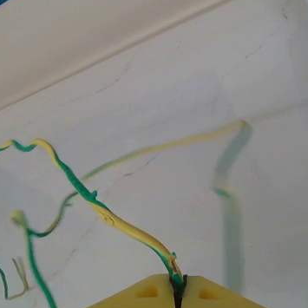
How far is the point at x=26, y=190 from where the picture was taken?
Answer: 0.451 m
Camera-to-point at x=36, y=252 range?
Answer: 0.378 m
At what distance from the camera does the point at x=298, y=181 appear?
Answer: 0.271 m
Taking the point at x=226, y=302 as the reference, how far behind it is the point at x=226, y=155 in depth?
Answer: 0.249 m
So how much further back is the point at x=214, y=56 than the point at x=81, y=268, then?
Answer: 0.075 m
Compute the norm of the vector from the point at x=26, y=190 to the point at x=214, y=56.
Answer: 0.292 m
